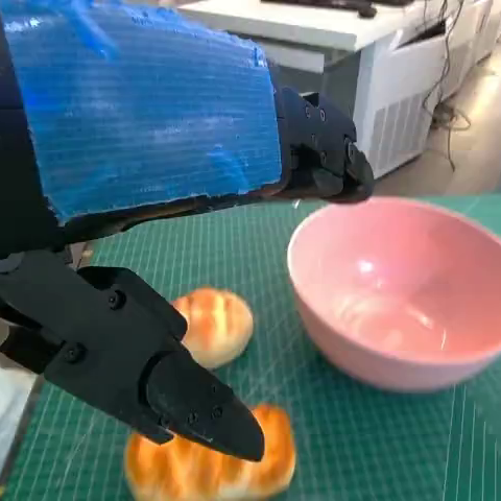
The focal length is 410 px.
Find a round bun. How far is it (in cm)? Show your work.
Pixel: (213, 325)
Edge pixels: (199, 288), (232, 359)
Apparent size = √((232 - 199)² + (359 - 288)²) = 78 px
Physical size ≈ 6.9 cm
Depth = focal length · physical size / apparent size = 410 · 6.9 / 78 = 36.3 cm
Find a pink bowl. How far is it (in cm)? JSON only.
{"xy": [411, 294], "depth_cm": 41.5}
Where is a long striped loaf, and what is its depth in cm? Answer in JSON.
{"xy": [209, 461], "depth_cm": 25.7}
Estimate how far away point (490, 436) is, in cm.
32.0
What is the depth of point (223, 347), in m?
0.345
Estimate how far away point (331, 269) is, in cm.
39.3
